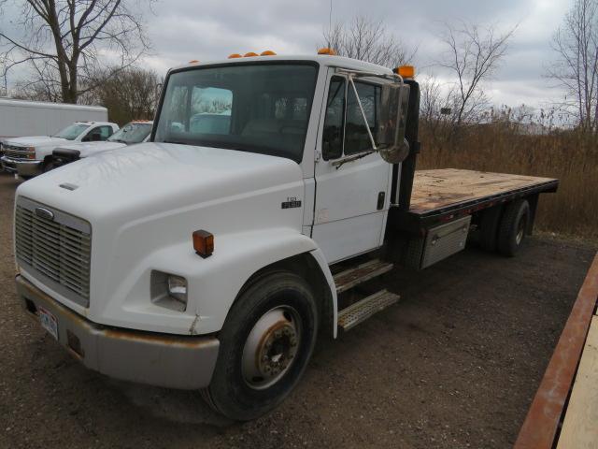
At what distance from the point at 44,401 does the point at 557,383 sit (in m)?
3.17

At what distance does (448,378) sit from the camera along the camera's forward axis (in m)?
3.38

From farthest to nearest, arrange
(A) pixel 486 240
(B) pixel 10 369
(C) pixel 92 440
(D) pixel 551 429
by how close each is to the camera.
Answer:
(A) pixel 486 240 → (B) pixel 10 369 → (C) pixel 92 440 → (D) pixel 551 429

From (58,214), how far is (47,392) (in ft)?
4.42

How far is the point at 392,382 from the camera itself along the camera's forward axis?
3270mm

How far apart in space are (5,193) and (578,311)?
1176 centimetres

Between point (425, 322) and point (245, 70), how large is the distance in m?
2.95

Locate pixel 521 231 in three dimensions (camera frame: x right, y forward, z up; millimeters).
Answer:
(3723, 7176, -117)

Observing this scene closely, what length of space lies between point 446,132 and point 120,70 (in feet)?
52.1

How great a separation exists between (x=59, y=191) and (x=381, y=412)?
97.5 inches

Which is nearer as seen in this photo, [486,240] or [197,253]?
[197,253]

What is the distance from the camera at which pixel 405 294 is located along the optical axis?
5.08 m

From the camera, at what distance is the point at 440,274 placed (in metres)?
5.90

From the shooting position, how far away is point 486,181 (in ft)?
23.0

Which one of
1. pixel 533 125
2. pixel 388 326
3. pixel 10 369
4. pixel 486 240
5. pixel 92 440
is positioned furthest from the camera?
pixel 533 125

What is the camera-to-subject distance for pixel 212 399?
8.16 feet

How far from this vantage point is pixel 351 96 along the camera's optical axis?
3.16m

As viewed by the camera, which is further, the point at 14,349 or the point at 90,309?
the point at 14,349

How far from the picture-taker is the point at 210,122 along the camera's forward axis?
332 centimetres

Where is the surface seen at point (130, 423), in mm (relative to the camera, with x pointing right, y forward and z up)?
(-1051, 2676, -1237)

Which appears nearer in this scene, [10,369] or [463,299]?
[10,369]

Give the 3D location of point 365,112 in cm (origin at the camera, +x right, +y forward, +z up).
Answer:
(52, 333, 86)

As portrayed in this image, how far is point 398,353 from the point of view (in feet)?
12.2
